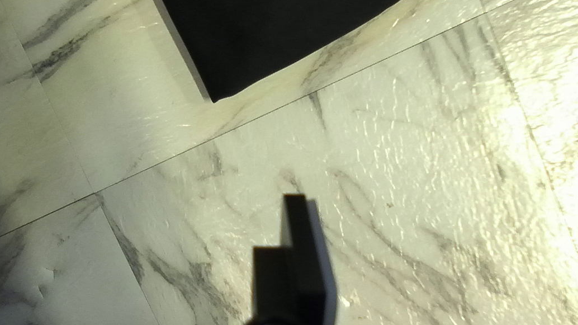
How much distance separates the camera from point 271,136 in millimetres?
450

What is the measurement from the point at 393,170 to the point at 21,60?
0.924 ft

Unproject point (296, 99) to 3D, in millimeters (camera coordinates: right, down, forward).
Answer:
(5, -45, 449)

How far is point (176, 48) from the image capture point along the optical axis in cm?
44.5

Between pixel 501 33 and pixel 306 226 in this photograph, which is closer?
pixel 306 226

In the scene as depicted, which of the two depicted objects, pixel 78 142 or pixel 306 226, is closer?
pixel 306 226

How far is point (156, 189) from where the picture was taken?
1.474 feet

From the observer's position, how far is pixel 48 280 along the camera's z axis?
0.45 meters

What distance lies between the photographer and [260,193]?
45.2 centimetres

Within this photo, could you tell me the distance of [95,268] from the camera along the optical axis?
1.478 feet

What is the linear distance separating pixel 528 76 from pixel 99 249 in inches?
13.07

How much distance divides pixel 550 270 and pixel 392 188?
13.1cm

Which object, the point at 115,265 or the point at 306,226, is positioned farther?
the point at 115,265

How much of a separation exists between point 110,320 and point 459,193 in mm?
277

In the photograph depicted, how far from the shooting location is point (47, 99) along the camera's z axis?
0.44 metres

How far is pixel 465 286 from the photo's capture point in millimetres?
460

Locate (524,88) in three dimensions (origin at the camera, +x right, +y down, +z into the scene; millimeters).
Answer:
(162, -50, 453)

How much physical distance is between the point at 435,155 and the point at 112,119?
0.23 meters

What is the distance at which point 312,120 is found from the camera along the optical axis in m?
0.45

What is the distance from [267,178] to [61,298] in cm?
18.3

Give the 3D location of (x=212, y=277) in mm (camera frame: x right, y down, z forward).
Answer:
(-58, 87, 454)
